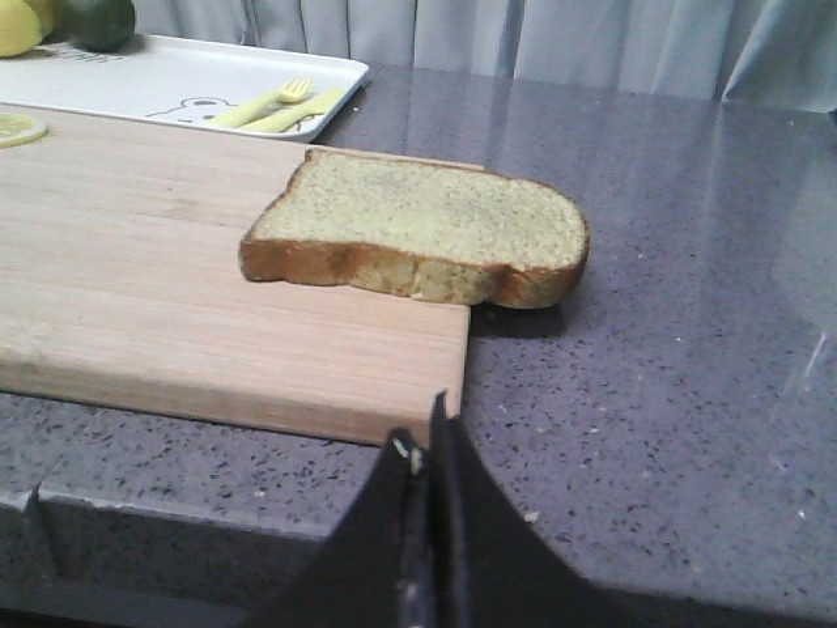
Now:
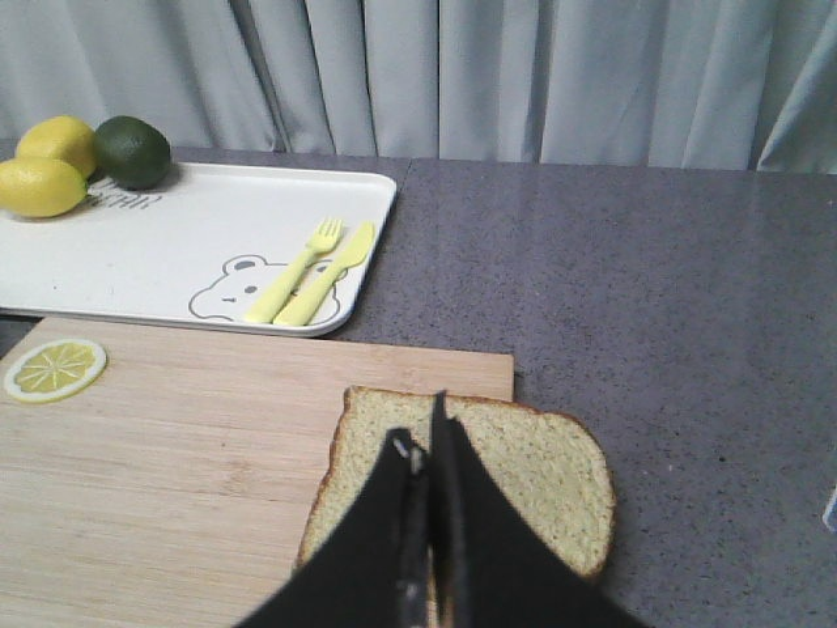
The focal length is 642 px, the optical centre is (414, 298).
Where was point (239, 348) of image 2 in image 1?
[194, 136]
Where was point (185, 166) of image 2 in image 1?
[149, 38]
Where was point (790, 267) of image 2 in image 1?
[755, 154]
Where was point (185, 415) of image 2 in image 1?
[128, 168]
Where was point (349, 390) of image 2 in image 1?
[312, 150]
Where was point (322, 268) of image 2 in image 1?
[286, 111]
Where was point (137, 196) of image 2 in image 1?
[96, 55]
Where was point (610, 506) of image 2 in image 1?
[582, 235]
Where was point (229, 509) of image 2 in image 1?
[171, 226]
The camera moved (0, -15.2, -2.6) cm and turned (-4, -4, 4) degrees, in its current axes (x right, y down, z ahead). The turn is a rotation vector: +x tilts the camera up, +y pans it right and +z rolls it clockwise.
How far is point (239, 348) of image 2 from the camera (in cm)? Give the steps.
Same point in image 1: (194, 136)
Lens distortion: small
With the camera's turn undone = (194, 136) rotated by (4, 4, -4) degrees = (227, 106)
Disparity in y = 106 - 348 = -242 px
Pixels from centre = 106 - 298 = -192 px
Depth = (focal length * move down - pixels from centre * move ahead) / disparity = (642 * (-15.2) - (-192) * (-2.6)) / (-242) = (-9758.4 - 499.2) / (-242) = -10257.6 / (-242) = 42.4 cm
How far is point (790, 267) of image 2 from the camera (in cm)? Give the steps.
Same point in image 1: (755, 154)
Lens distortion: small
With the camera's turn undone = (755, 154) rotated by (4, 4, -4) degrees = (809, 72)
Disparity in y = 72 - 267 = -195 px
Pixels from centre = 72 - 298 = -226 px
Depth = (focal length * move down - pixels from centre * move ahead) / disparity = (642 * (-15.2) - (-226) * (-2.6)) / (-195) = (-9758.4 - 587.6) / (-195) = -10346 / (-195) = 53.1 cm
